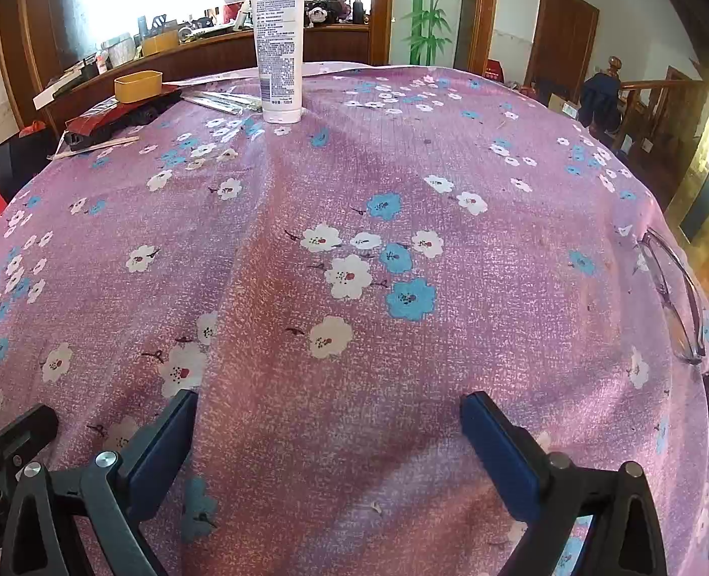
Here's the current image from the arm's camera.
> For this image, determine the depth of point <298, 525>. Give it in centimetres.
Somewhere near 8.1 centimetres.
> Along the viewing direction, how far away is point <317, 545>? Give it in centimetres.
7.6 centimetres, roughly.
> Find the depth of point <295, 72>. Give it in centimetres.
Looks like 23.8 centimetres.
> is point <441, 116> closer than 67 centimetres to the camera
Yep.
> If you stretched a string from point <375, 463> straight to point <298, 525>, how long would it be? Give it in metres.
Roughly 0.036 metres in a straight line.
